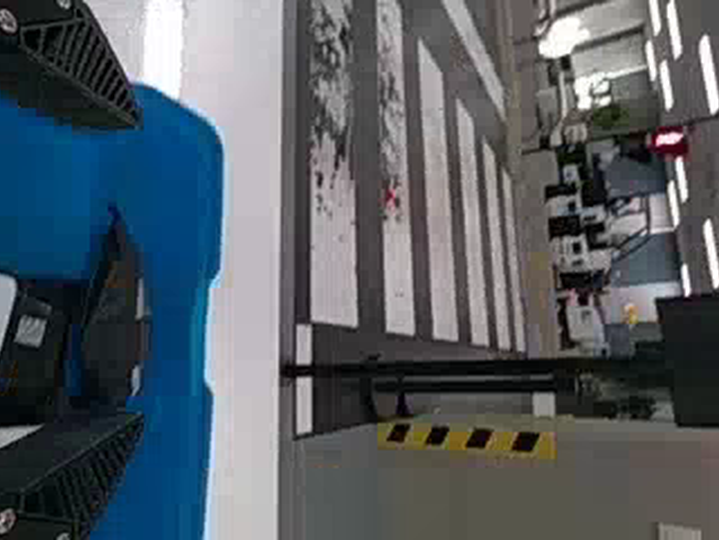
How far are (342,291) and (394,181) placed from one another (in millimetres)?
1008

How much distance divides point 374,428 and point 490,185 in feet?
12.509

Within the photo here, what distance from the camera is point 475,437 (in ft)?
7.072

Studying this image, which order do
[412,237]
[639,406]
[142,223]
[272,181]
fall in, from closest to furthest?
[142,223] < [272,181] < [412,237] < [639,406]

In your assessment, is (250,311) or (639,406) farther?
(639,406)

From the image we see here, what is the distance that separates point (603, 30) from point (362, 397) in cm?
765.0

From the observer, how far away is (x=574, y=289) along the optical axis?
7.761 m

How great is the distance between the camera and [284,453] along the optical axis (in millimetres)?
1703

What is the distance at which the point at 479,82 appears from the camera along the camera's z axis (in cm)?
553.4

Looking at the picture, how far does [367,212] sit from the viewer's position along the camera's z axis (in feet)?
8.386

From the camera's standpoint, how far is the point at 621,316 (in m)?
7.479

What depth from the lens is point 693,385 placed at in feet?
4.144

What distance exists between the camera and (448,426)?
7.431 feet

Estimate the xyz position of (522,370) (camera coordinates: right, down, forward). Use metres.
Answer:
(0.440, 0.273, 1.367)

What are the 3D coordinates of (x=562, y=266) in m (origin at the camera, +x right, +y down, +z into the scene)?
(3.144, -0.053, 7.856)

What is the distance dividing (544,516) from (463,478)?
1.097ft

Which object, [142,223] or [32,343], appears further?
[142,223]

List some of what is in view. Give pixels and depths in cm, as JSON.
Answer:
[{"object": "raised black packet", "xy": [113, 327], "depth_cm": 28.9}]
